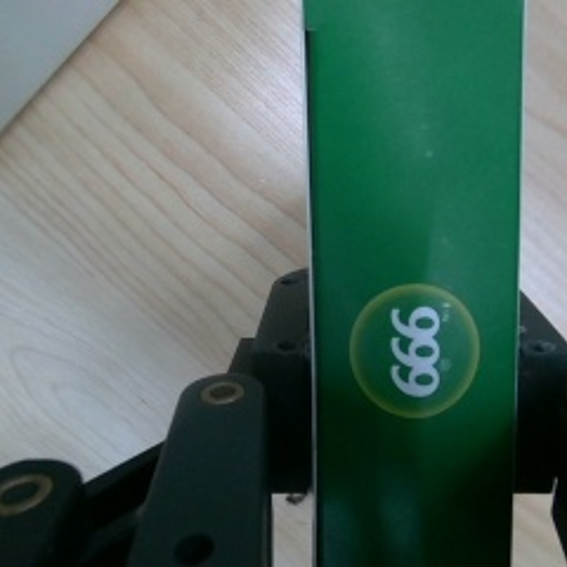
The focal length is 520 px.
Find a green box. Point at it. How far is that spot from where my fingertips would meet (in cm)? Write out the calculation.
Where the fingertips would meet: at (389, 313), depth: about 11.2 cm
Green box: at (414, 60), depth: about 6.6 cm
Forward = object depth - fingertip depth = 6.6 - 11.2 = -4.6 cm
Right of the fingertips: about 0.0 cm
Down from the fingertips: about -3.5 cm
Distance = sqrt(forward^2 + right^2 + down^2) = sqrt((-4.6)^2 + 0.0^2 + (-3.5)^2) = 5.8 cm
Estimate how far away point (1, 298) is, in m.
0.200
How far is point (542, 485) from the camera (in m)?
0.081
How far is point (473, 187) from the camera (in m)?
0.068
